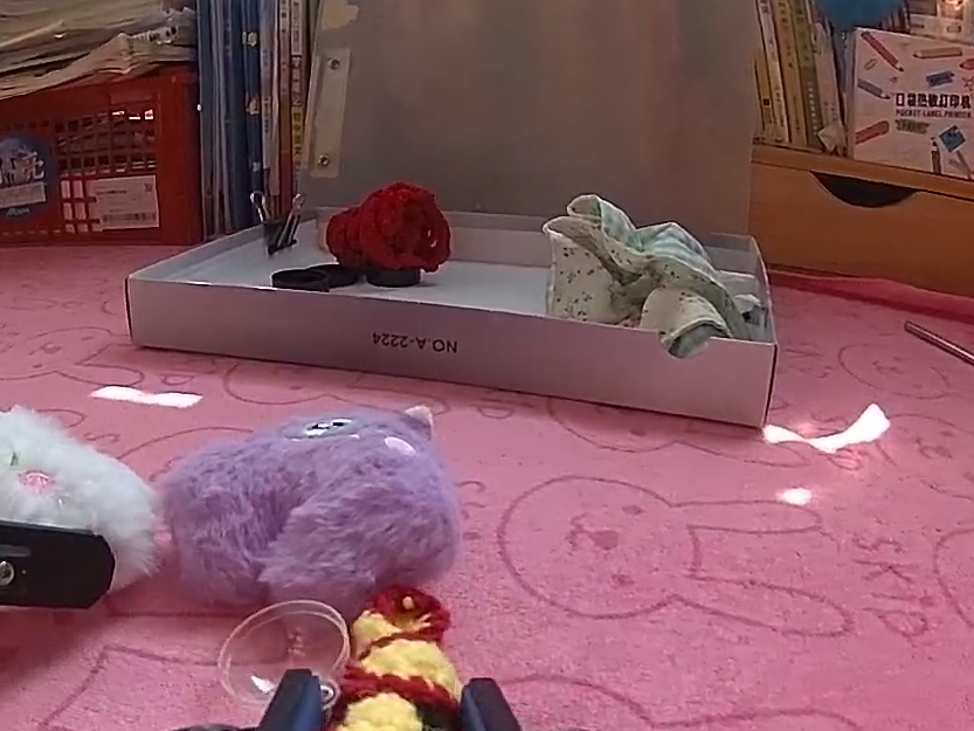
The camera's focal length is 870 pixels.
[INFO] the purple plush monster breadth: 7.4 cm
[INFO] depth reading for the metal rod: 40.7 cm
